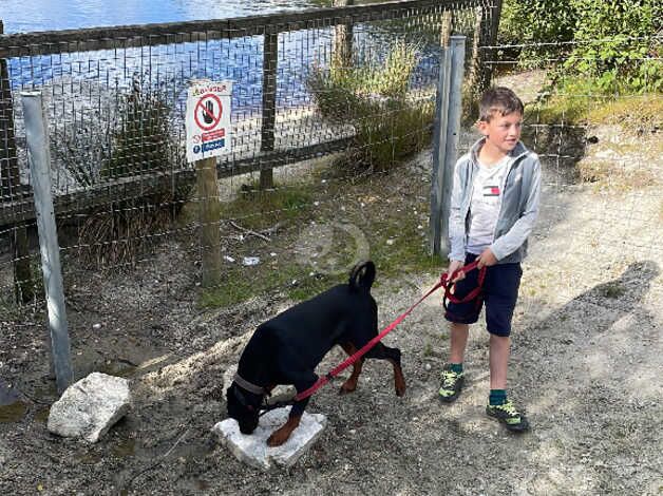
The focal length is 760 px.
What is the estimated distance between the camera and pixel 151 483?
12.0 ft

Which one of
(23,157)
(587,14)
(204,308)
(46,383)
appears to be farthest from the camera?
(587,14)

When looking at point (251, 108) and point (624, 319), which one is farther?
point (251, 108)

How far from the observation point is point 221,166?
614 cm

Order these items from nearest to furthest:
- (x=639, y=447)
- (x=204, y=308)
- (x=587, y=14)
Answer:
(x=639, y=447), (x=204, y=308), (x=587, y=14)

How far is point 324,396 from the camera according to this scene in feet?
14.2

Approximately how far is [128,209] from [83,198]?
1.23ft

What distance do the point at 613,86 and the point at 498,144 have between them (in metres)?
4.57

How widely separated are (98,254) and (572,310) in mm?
3435

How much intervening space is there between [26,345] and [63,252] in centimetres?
107

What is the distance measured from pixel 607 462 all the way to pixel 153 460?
7.39 feet

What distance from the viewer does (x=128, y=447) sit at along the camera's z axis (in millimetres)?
3951

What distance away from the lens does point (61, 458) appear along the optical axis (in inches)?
151

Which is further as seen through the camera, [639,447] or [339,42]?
[339,42]

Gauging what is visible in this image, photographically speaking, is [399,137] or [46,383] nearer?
[46,383]

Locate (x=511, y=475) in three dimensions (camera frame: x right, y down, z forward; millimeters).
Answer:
(873, 1103, 3701)

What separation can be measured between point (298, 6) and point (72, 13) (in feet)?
14.4

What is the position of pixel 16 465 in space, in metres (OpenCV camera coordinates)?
(-1.55, 1.07, 3.76)

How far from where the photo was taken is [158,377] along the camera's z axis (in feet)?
15.0

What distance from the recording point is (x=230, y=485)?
12.0 feet

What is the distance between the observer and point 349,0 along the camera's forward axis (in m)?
8.99

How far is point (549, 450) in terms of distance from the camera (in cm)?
387

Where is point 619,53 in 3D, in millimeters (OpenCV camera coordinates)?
(2822, -1911, 7488)
